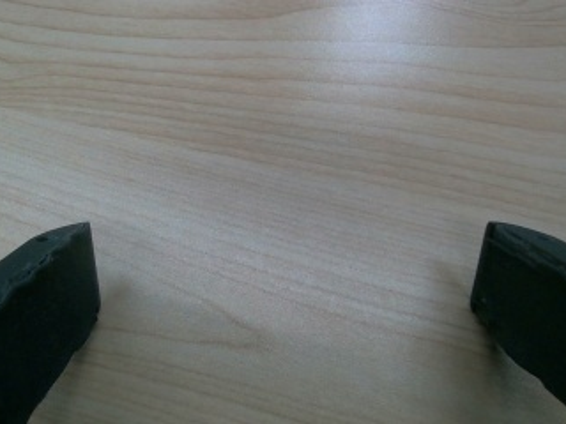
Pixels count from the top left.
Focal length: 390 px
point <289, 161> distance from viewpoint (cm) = 11.7
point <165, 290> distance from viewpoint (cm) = 9.7
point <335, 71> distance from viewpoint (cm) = 13.4
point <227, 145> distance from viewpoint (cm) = 11.8
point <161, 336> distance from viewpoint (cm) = 9.2
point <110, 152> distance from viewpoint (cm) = 11.4
